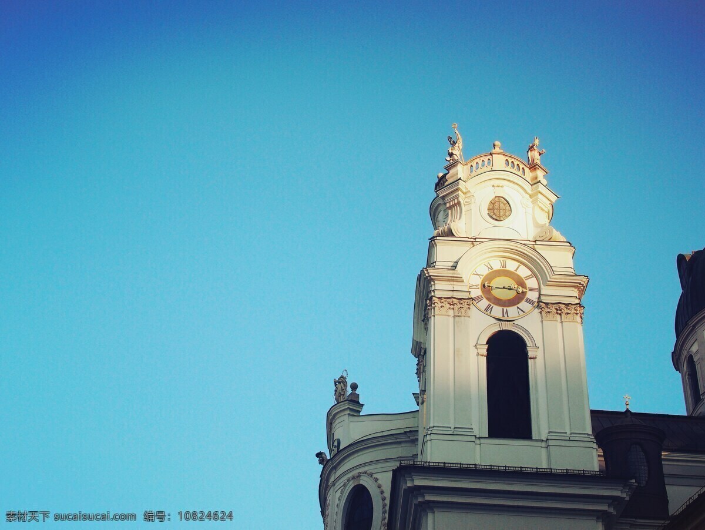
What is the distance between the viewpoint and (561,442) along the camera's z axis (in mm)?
29141

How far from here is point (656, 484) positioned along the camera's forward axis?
1257 inches

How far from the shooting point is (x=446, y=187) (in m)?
34.8

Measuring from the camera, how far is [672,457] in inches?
1379

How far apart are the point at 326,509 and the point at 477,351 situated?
10.3 metres

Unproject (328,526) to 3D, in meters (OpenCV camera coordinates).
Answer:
(-0.87, 9.35, 36.62)

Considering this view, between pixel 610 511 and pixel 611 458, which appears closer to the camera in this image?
pixel 610 511

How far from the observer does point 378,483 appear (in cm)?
3462

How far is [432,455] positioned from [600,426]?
1146 centimetres

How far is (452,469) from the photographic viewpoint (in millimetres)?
27859

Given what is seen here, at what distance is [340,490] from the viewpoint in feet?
119

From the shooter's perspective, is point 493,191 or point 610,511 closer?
point 610,511

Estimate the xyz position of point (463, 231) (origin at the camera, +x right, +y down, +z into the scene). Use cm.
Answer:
(366, -111, 3359)

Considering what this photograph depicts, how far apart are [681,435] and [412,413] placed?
10.5m

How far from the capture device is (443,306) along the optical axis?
31578 mm

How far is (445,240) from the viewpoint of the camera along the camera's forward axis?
33.1 metres

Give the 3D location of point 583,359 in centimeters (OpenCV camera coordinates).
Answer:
(695, 286, 3081)

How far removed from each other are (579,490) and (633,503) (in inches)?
176

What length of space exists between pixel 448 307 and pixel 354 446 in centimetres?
733

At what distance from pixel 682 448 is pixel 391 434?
1053cm
